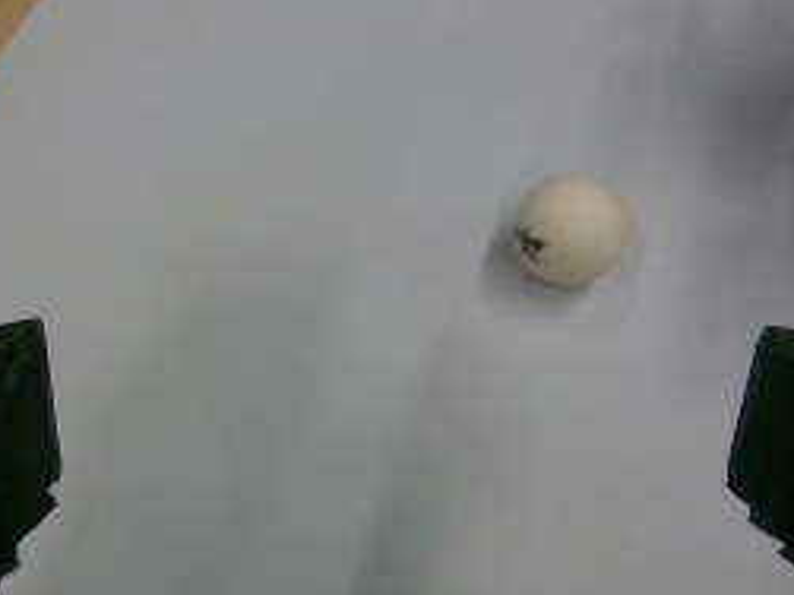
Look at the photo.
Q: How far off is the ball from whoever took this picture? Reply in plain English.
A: 23.4 cm.
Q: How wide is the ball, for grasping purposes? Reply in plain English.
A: Around 3.9 cm across.
